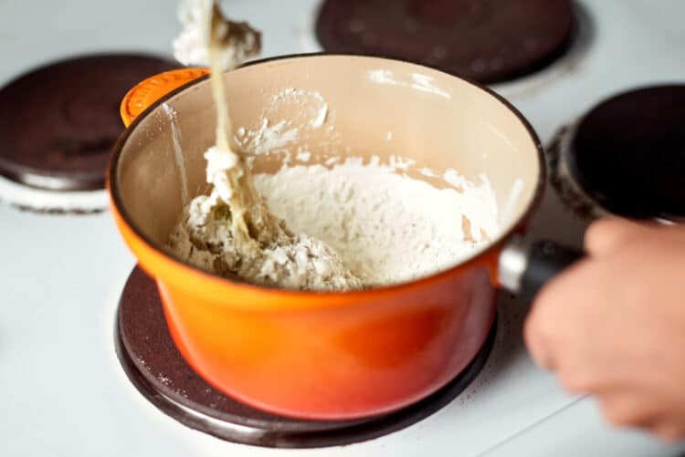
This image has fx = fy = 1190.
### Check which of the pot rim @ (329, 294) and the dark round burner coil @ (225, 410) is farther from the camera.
dark round burner coil

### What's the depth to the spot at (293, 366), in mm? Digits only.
531

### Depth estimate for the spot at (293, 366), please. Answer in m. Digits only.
0.531

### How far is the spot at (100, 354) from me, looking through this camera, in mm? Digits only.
616

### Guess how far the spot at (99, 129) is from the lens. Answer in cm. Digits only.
74.6

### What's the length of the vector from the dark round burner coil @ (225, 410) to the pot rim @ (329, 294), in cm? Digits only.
11.6

